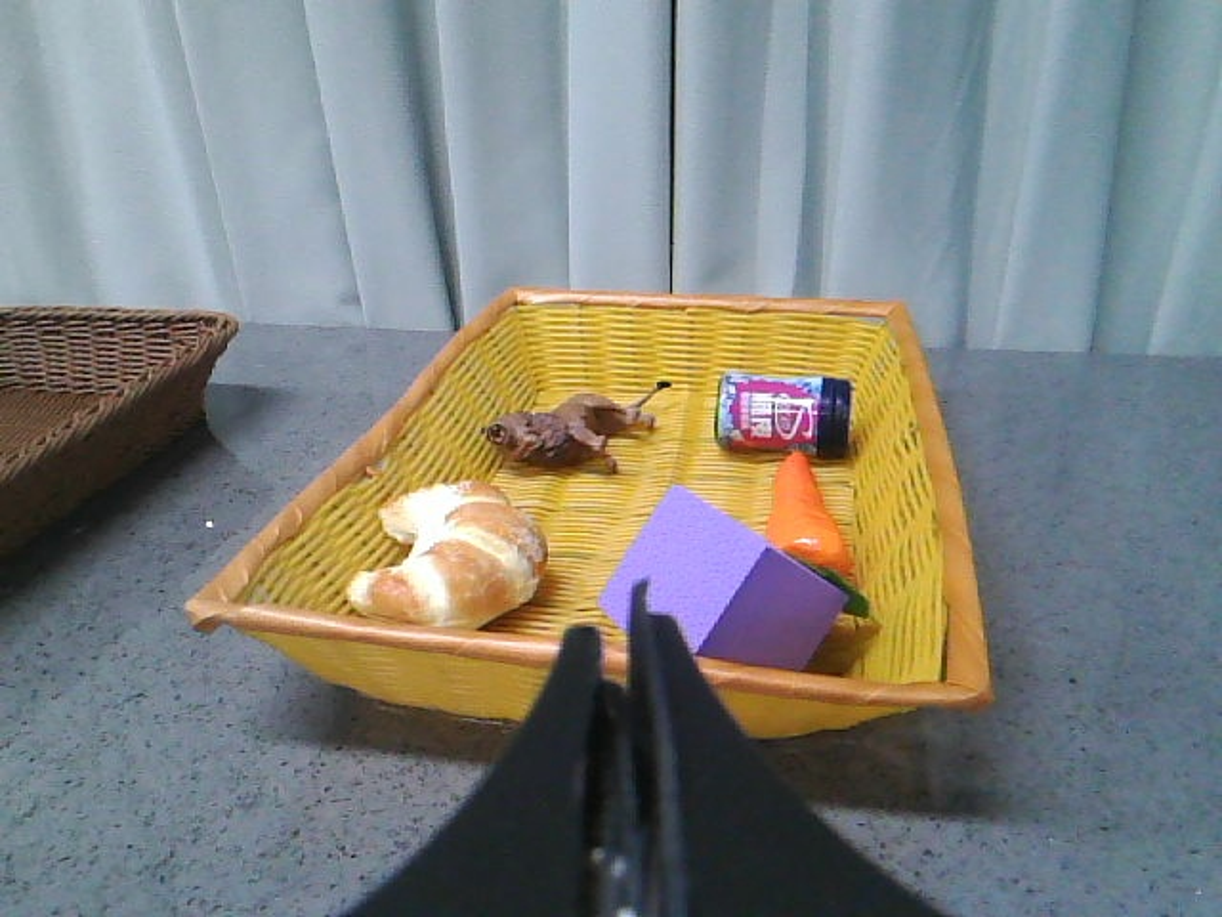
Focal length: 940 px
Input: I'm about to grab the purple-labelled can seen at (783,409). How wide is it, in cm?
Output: 4.4cm
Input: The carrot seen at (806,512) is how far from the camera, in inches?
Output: 17.6in
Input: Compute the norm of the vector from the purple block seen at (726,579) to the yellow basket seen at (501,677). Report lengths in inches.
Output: 3.5in
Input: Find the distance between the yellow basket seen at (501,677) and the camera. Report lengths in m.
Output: 0.342m
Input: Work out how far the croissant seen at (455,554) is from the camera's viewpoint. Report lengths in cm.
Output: 40.7cm
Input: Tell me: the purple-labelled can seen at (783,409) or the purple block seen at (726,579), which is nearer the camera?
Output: The purple block
